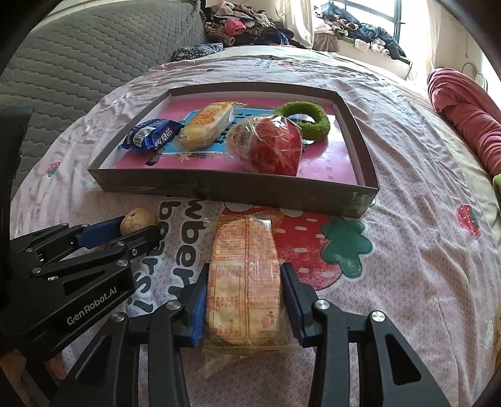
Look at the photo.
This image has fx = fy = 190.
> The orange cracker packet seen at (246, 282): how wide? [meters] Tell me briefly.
About 0.038 meters across.
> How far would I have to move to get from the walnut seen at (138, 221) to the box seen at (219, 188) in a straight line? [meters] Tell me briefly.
Roughly 0.074 meters in a straight line.
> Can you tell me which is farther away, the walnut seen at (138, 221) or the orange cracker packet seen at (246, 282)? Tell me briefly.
The walnut is the farther one.
